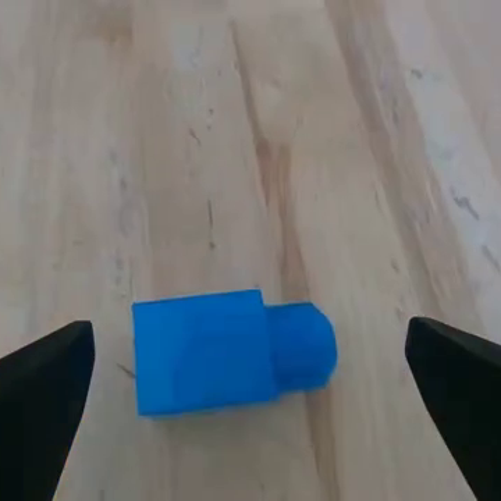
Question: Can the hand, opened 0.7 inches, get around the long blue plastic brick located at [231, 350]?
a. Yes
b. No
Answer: b

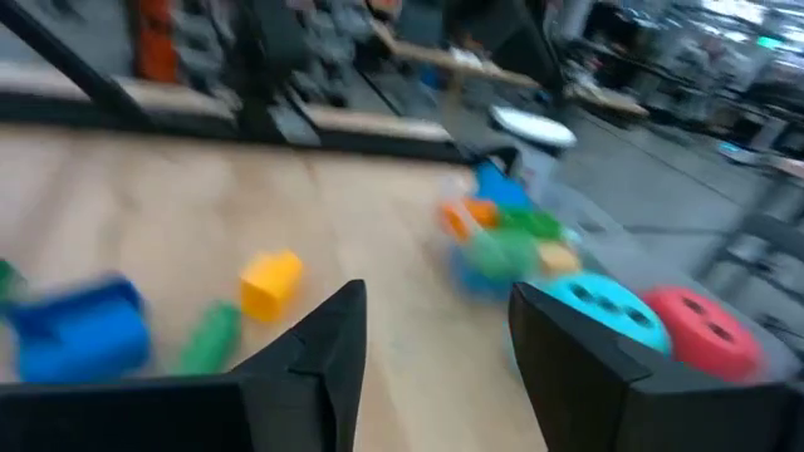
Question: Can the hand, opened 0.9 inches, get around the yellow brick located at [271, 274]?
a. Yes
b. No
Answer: b

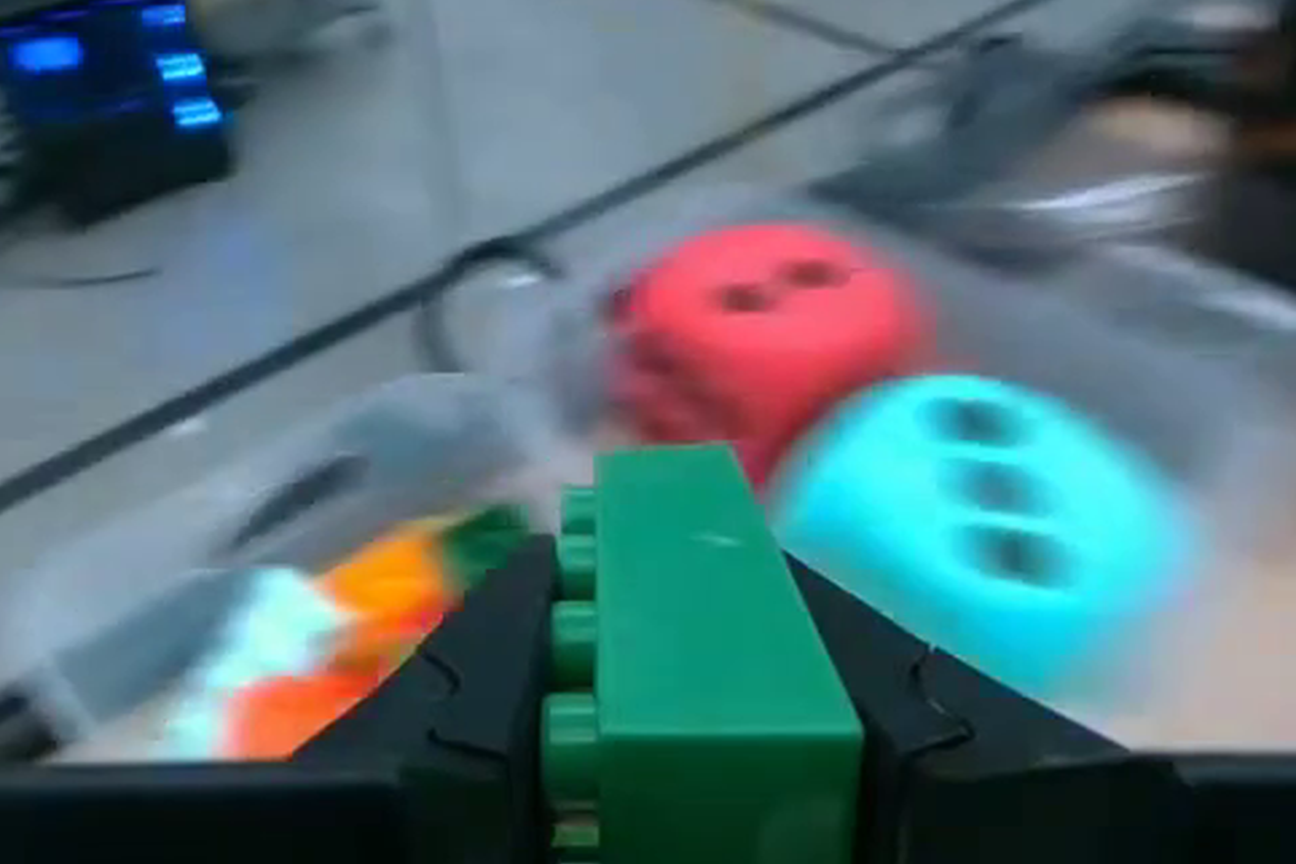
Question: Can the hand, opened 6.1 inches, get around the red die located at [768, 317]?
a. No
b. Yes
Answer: b

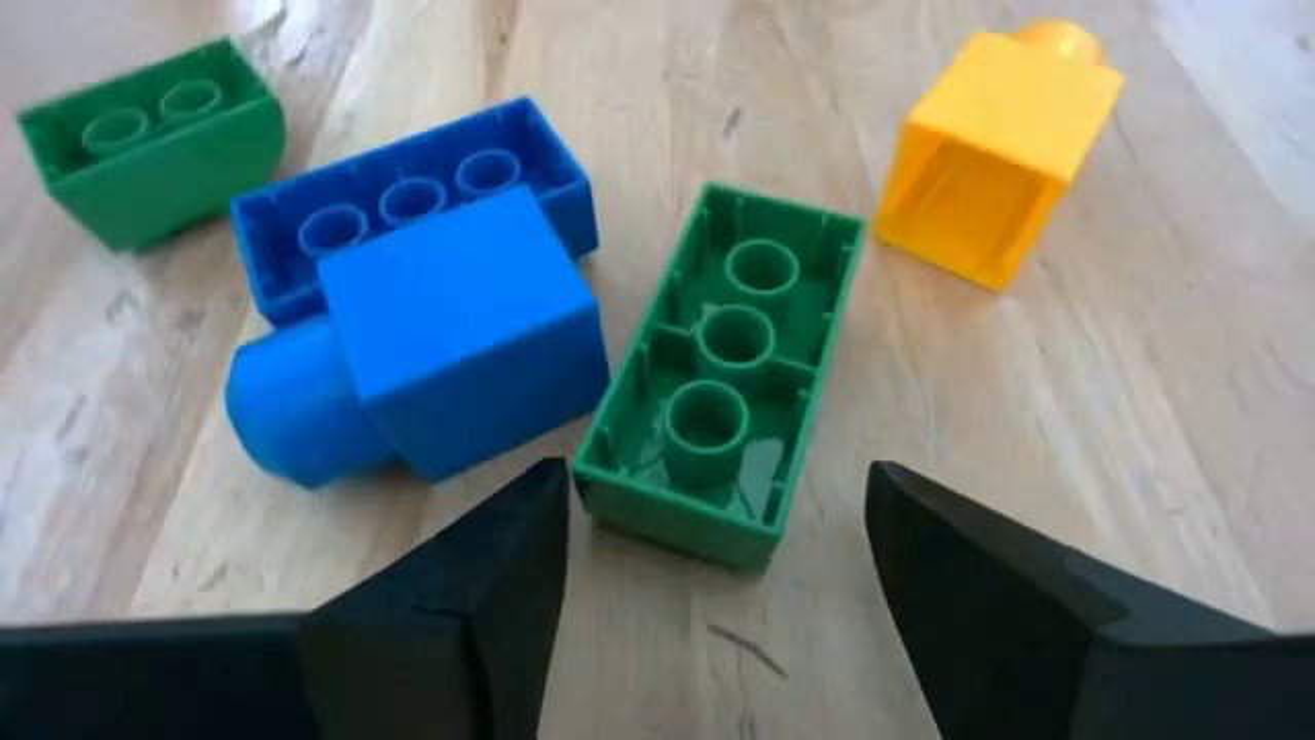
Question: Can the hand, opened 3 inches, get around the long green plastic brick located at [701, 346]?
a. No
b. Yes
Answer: b

